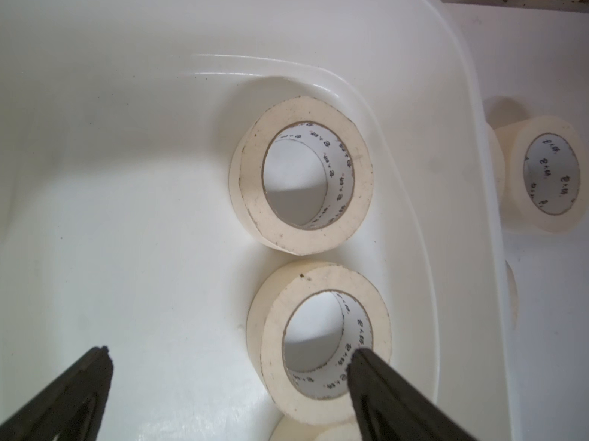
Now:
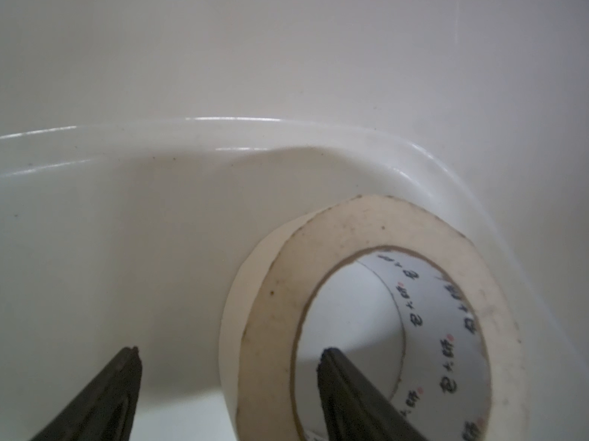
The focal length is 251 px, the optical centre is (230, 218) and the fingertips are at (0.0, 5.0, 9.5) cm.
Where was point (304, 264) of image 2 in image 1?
[270, 124]
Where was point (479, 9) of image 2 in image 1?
out of view
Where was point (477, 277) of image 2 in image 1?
[355, 141]
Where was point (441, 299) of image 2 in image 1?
[338, 154]
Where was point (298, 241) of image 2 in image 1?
[268, 114]
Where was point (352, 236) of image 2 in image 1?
[294, 114]
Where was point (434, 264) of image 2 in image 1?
[334, 132]
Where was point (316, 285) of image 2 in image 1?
[276, 134]
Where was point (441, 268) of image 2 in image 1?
[337, 134]
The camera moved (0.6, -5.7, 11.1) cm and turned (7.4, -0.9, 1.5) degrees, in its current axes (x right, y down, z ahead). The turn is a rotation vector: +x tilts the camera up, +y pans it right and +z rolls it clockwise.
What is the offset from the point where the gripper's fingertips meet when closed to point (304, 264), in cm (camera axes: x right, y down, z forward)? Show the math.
Same point in image 1: (270, 124)
Lens distortion: small, but non-square pixels can throw off triangulation
Estimated depth ~ 8.4 cm
Right of the camera = (x - centre x) * depth / focal length = (304 - 230) * 8.4 / 251 = 2.5 cm
Down from the camera = (y - centre y) * depth / focal length = (264 - 218) * 8.4 / 251 = 1.5 cm
From the fingertips = (right, down, depth) - fingertips = (2.5, 1.5, 8.4) - (0.0, 5.0, 9.5) = (2.5, -3.5, -1.1) cm
Between the fingers? no
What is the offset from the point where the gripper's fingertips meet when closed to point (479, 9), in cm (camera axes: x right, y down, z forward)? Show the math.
Same point in image 1: out of view, so can't triangulate
Estimated depth ~ 16.3 cm
Right of the camera ~ 16.2 cm
Down from the camera ~ -12.8 cm
From the fingertips = (right, down, depth) - fingertips = (16.2, -12.8, 16.3) - (0.0, 5.0, 9.5) = (16.2, -17.8, 6.8) cm
Between the fingers? no
